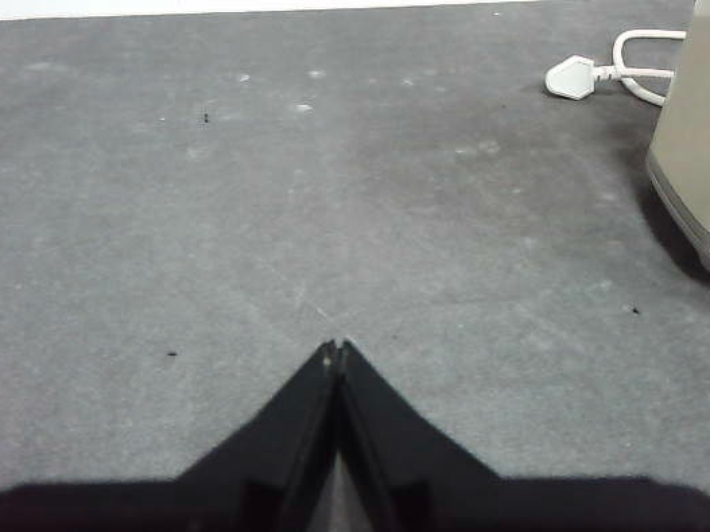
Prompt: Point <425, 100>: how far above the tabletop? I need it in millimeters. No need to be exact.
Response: It's 0 mm up.

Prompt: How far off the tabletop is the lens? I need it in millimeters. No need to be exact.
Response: It's 200 mm up.

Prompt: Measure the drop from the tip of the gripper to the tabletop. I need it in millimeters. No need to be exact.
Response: The drop is 100 mm.

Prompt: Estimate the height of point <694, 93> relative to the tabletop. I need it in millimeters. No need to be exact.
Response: It's 75 mm up.

